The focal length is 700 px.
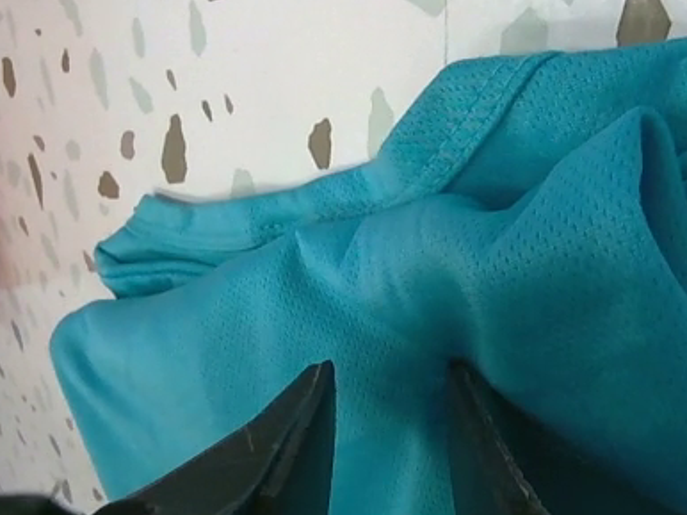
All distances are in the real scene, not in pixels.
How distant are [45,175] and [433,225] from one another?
249 mm

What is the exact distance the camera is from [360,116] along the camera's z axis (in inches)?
6.17

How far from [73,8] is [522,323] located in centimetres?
21.1

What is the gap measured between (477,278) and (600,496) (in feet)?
0.137

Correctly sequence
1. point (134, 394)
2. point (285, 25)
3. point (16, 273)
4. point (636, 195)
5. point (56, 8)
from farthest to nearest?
point (16, 273), point (56, 8), point (134, 394), point (285, 25), point (636, 195)

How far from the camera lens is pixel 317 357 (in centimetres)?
15.0

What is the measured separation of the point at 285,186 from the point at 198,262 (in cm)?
4.3

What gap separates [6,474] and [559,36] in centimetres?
64.1

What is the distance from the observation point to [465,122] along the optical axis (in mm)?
121

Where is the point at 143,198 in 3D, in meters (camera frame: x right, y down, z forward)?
(-0.064, -0.019, 0.233)

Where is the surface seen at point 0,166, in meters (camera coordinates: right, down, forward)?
(-0.171, -0.045, 0.365)

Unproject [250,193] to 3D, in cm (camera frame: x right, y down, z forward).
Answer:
(-2.6, -1.8, 19.9)

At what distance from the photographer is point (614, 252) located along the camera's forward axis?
0.293ft

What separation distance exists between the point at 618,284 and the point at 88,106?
22.4 cm

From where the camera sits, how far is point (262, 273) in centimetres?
15.9

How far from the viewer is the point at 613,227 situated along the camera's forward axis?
0.089m

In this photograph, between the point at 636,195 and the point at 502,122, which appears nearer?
the point at 636,195

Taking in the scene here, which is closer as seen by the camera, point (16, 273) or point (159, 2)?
point (159, 2)

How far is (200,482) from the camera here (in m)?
0.083

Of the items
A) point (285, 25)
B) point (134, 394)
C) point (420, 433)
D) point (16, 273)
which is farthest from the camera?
point (16, 273)

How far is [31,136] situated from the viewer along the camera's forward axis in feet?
1.044

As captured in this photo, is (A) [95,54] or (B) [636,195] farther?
(A) [95,54]

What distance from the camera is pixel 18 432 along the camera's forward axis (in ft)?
1.703
